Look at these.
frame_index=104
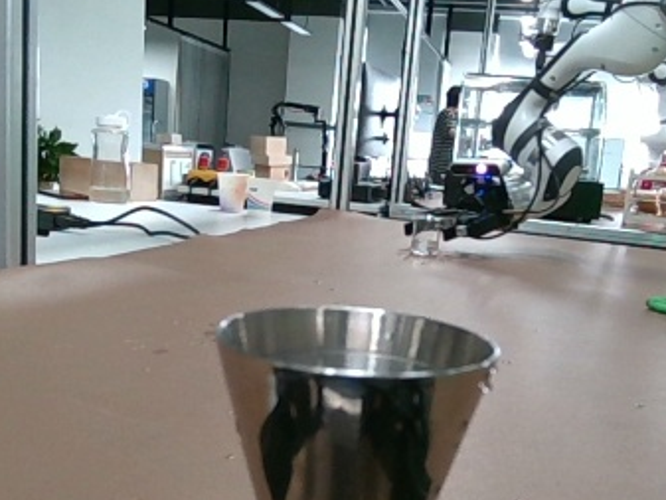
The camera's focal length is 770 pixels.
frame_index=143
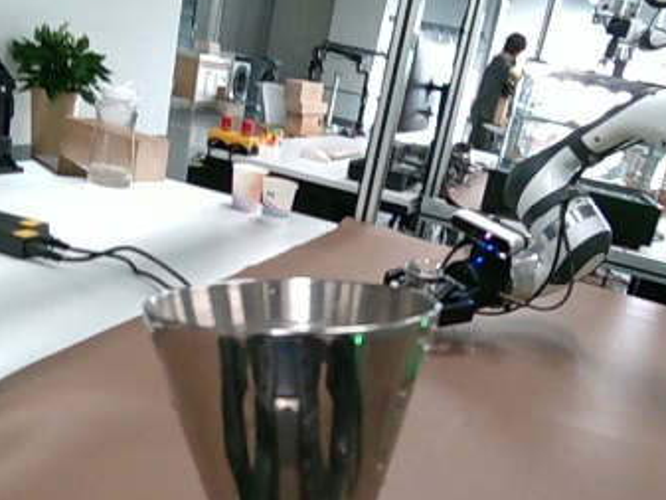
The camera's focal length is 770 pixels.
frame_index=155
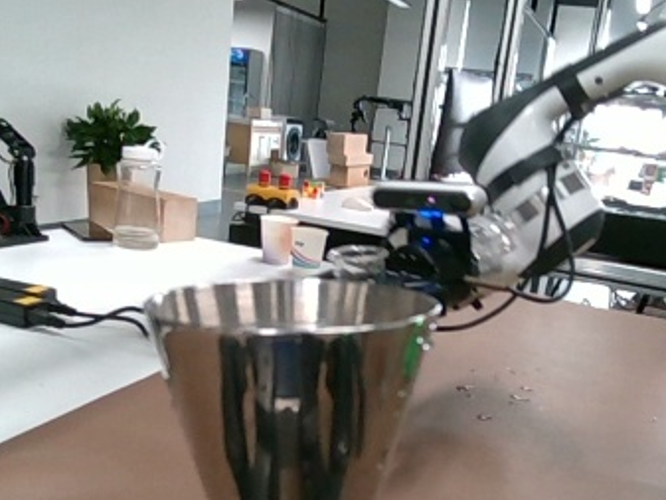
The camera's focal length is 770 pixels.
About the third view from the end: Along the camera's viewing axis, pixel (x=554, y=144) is 129.7 centimeters out.
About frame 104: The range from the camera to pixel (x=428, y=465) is 11.5 centimeters.
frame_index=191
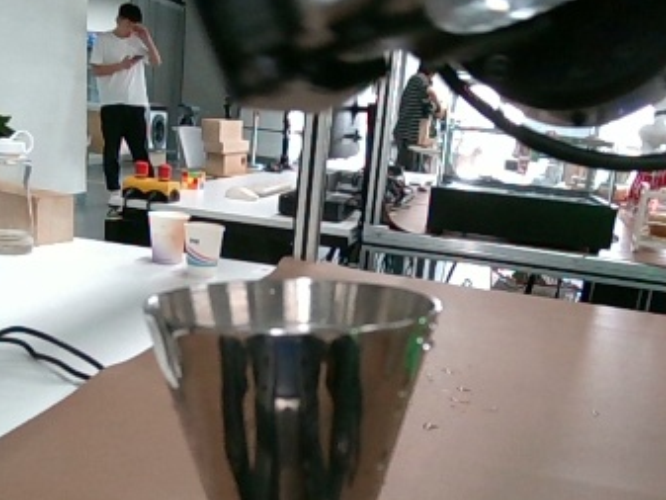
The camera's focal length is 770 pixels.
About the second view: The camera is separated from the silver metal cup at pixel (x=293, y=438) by 10.5 centimeters.
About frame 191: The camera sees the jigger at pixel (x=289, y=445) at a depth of 10.6 centimeters.
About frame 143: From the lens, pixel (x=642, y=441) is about 81.1 centimeters away.
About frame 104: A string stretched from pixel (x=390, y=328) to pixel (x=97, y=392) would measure 33.4 centimeters.
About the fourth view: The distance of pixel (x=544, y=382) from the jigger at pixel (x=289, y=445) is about 85.0 centimeters.
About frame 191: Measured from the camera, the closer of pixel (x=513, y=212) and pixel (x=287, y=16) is pixel (x=287, y=16).
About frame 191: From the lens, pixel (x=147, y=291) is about 118.7 centimeters away.
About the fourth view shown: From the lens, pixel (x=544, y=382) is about 90.4 centimeters away.
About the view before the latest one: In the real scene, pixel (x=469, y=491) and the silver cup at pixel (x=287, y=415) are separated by 56.9 centimeters, point to point.
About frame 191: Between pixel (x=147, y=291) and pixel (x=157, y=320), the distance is 110.5 centimeters.
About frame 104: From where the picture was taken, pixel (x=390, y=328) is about 14.4 centimeters away.
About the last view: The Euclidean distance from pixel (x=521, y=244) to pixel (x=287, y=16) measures 188.7 centimeters.
